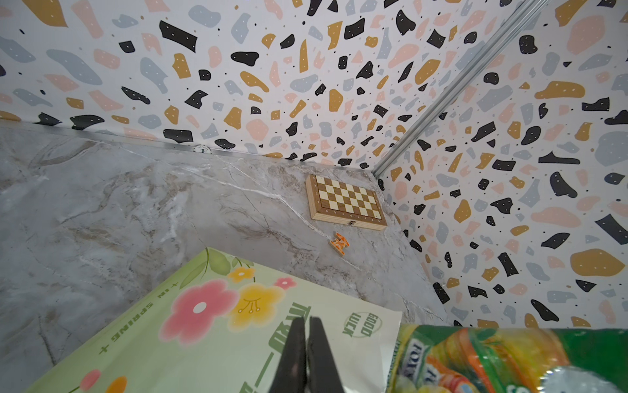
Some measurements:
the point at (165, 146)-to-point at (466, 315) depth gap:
0.144 m.
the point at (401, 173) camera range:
0.796 m.
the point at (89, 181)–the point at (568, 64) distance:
0.965 m.
